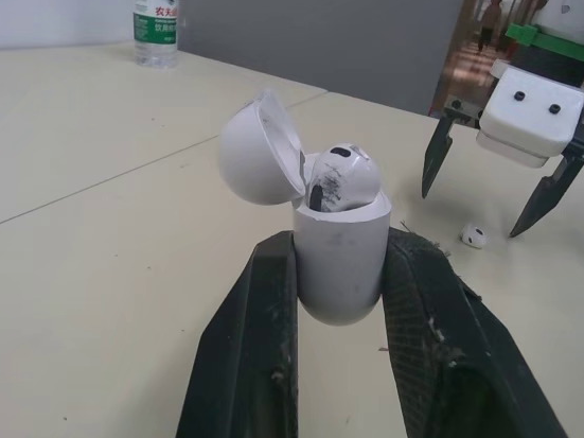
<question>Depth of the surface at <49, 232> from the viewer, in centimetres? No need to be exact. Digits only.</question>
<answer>25</answer>
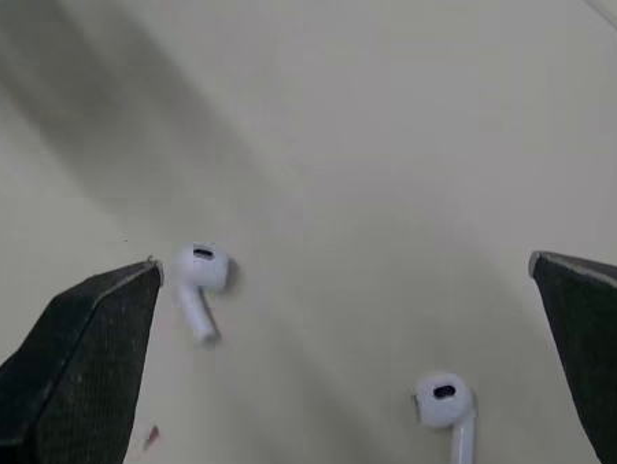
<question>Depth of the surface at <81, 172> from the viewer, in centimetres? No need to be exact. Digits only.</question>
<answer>19</answer>
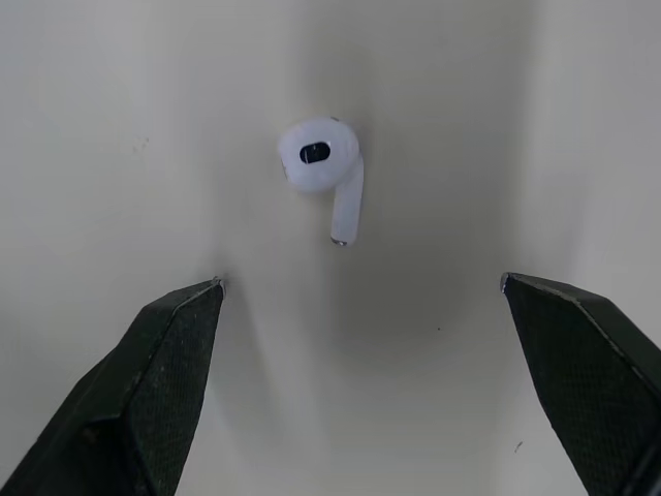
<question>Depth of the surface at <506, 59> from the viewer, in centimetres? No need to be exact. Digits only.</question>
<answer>9</answer>
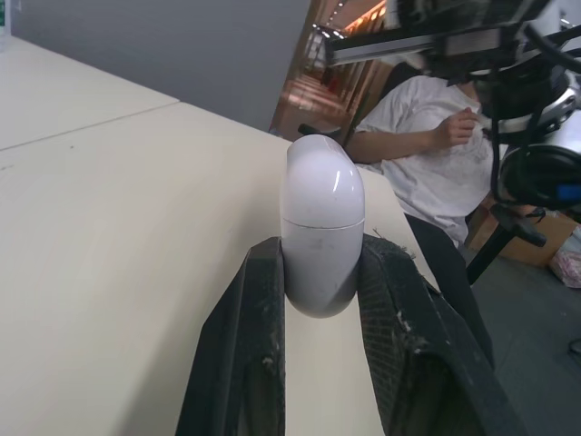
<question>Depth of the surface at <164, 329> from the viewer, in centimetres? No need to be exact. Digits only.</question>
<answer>19</answer>
